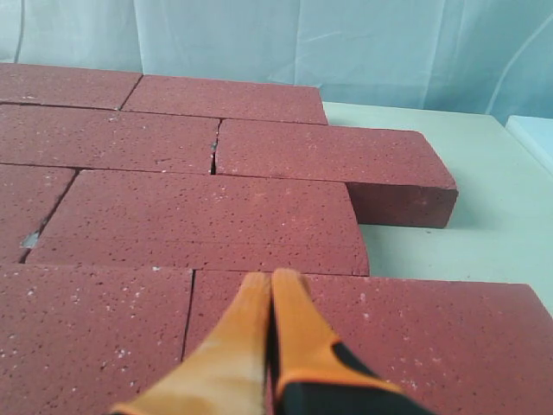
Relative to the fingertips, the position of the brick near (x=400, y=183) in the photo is higher.
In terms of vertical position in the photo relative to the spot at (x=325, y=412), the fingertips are further up.
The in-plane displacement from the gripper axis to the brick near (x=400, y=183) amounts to 12.2 cm to the right and 6.4 cm down.
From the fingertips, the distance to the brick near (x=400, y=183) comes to 31.1 cm.
